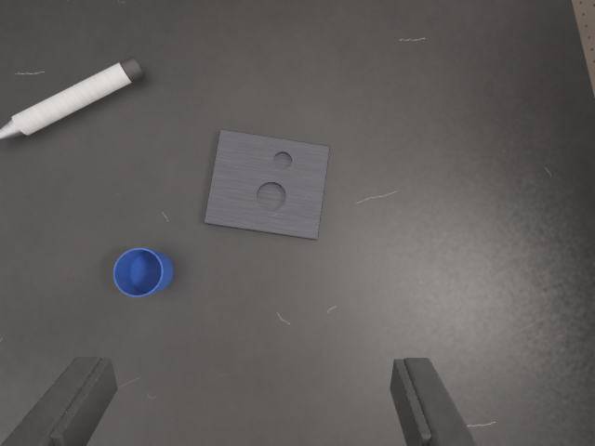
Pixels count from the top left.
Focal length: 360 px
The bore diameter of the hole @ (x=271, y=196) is 2.3 centimeters.
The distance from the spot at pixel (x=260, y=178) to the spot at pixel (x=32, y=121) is 17.6 centimeters.
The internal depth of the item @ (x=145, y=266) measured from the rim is 2.5 centimeters.
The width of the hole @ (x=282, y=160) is 1.5 centimeters.
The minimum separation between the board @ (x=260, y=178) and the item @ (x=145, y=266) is 3.8 centimeters.
